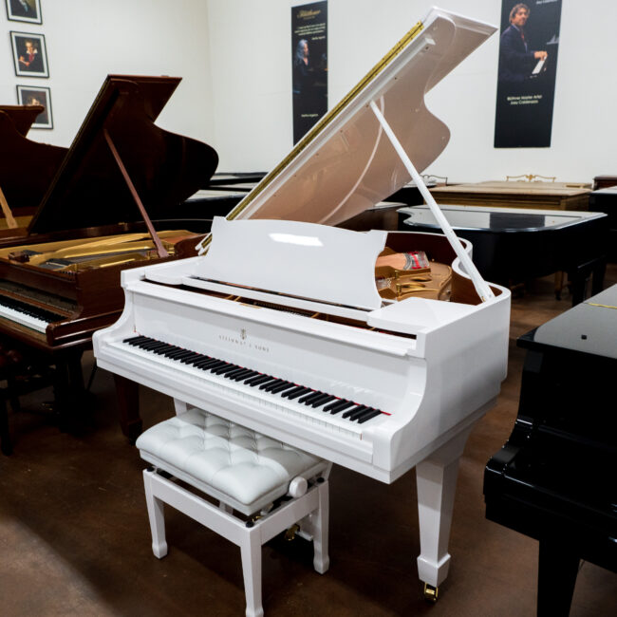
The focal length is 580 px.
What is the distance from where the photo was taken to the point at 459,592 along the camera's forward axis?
6.15 feet

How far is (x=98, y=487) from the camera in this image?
2.52 metres

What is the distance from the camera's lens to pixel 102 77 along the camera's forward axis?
27.5 feet

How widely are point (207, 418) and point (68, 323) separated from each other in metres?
0.92

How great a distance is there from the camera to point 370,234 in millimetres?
1771

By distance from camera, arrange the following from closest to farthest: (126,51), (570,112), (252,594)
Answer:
(252,594) → (570,112) → (126,51)

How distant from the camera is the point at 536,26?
6.48 metres

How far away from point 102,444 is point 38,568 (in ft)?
2.85

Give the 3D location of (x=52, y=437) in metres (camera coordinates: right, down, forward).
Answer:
(-1.29, 0.65, 2.94)

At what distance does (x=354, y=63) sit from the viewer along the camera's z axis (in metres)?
8.11

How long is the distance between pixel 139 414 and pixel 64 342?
0.54 meters

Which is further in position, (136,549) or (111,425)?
(111,425)

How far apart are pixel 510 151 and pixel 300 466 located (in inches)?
250

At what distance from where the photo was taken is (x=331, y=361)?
1706 millimetres

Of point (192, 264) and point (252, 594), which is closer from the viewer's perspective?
point (252, 594)

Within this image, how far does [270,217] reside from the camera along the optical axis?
97.7 inches

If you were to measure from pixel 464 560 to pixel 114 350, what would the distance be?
4.90 ft

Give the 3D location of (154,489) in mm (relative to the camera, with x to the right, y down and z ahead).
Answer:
(-503, 590, 1898)

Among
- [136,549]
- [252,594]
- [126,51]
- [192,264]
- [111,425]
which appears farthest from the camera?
[126,51]

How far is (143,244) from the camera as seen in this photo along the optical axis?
3336mm

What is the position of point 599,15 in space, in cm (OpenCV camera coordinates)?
(308, -310, 616)

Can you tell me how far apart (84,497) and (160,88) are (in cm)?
182

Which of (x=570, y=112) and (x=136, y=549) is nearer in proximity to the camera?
(x=136, y=549)
